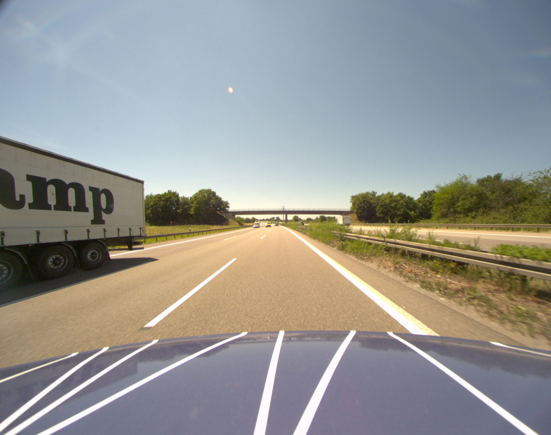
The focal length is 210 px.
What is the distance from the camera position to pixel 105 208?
8.89 meters

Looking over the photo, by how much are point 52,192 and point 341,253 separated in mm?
11262

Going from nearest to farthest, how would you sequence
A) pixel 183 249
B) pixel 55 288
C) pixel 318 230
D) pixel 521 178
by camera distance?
pixel 55 288
pixel 183 249
pixel 318 230
pixel 521 178

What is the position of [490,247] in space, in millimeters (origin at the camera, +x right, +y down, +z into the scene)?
(12056, 1683, 11283)

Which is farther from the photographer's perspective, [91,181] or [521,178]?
[521,178]

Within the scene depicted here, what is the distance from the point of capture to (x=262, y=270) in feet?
24.5

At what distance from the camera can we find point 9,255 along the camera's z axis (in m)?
6.05

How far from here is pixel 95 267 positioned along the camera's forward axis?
323 inches

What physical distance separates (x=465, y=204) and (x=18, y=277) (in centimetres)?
5099

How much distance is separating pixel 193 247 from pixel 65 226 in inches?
356

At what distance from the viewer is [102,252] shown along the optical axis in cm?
862

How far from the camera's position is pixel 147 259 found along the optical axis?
1129cm

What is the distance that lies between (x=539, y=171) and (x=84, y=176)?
145ft

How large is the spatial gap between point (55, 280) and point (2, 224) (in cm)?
215

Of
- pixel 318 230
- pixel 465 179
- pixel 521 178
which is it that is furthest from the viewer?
pixel 465 179

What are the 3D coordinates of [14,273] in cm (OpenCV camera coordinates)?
(-702, 153, 588)

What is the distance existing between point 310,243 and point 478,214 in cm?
3626

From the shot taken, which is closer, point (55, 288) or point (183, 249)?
point (55, 288)

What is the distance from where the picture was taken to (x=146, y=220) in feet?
37.2

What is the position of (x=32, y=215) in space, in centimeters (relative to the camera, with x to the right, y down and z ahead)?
(-698, -3, 631)

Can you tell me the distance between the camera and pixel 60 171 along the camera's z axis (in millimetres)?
7199

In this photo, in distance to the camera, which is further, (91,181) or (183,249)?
(183,249)

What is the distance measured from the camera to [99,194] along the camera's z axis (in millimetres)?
8718
